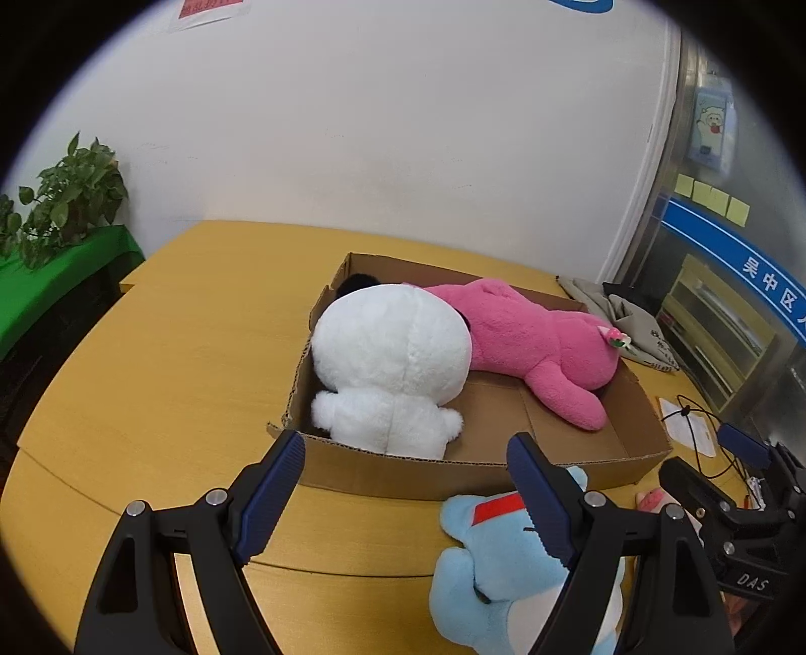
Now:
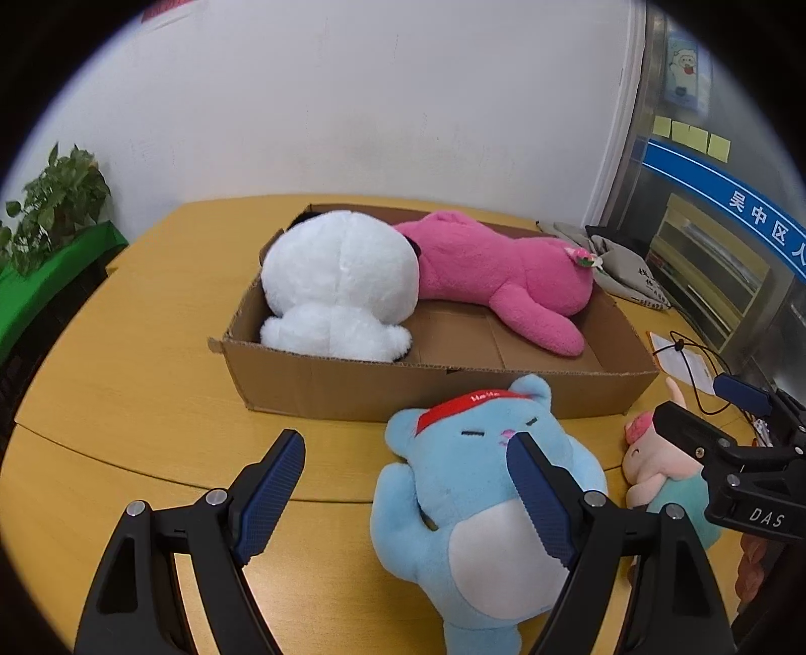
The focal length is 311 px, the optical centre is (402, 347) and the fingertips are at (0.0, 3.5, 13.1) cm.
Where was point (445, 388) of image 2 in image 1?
[499, 479]
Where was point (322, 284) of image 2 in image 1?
[388, 373]
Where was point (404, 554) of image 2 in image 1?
[464, 626]
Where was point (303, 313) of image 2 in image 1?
[364, 397]
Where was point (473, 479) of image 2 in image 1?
[530, 567]
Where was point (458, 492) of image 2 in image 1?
[517, 576]
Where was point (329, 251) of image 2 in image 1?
[398, 338]
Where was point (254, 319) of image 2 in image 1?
[304, 391]
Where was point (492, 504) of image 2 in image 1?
[546, 587]
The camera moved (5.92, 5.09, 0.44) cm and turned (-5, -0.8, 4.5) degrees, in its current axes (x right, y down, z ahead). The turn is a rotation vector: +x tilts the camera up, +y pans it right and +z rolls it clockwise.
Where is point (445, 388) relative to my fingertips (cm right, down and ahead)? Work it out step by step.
In image 1: (499, 479)
Lens distortion: too large to triangulate
Depth ≈ 23.4 cm
Right of the camera = (x - centre x) × depth / focal length = (445 - 402) × 23.4 / 311 = 3.2 cm
Down from the camera = (y - centre y) × depth / focal length = (388 - 347) × 23.4 / 311 = 3.1 cm
Offset = (right, down, depth) - fingertips = (3.2, 3.1, 23.4) - (0.0, 3.5, 13.1) = (3.2, -0.4, 10.3) cm
Between the fingers? no
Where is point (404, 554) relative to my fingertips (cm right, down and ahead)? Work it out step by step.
In image 1: (464, 626)
Lens distortion: too large to triangulate
Depth ≈ 16.0 cm
Right of the camera ≈ 0.1 cm
Down from the camera ≈ 12.7 cm
Offset = (right, down, depth) - fingertips = (0.1, 12.7, 16.0) - (0.0, 3.5, 13.1) = (0.1, 9.2, 2.9) cm
Between the fingers? no
